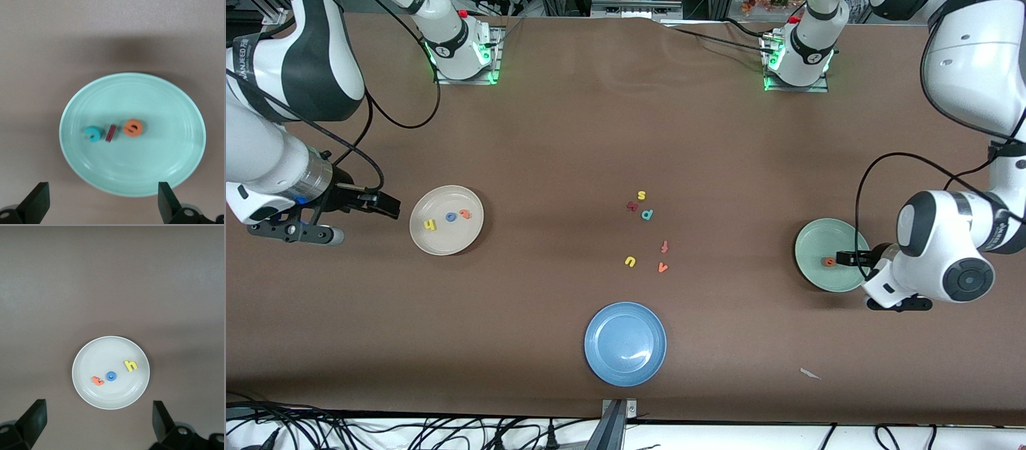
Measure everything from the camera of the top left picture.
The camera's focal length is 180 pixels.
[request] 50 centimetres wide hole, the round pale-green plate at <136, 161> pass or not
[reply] yes
